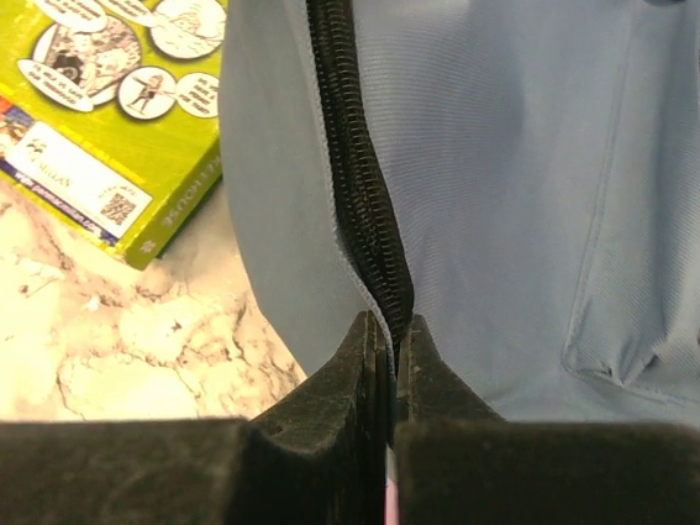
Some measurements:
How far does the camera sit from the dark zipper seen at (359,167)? 5.1 in
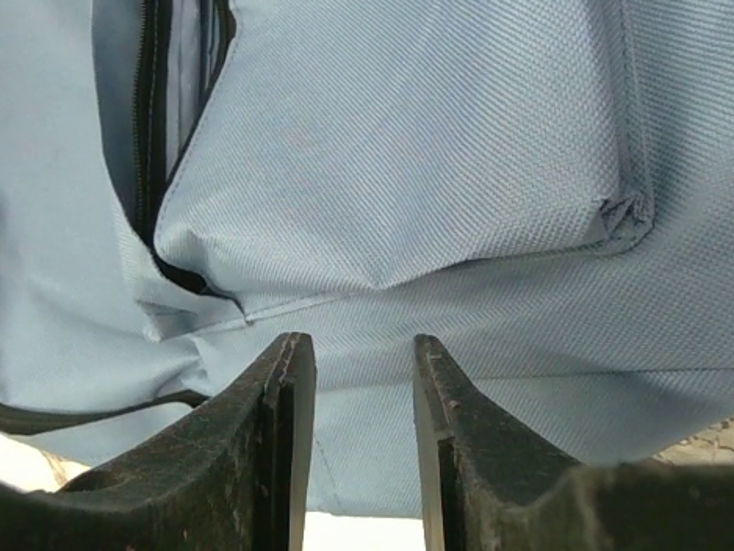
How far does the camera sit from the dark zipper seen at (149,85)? 9.8 in
